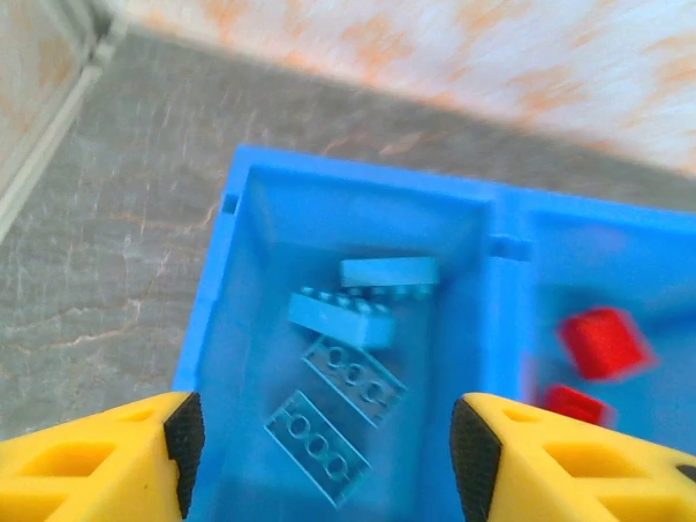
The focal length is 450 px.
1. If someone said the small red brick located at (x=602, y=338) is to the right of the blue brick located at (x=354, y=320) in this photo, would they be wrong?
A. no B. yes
A
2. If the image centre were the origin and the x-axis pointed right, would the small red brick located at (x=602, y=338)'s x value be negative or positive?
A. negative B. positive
B
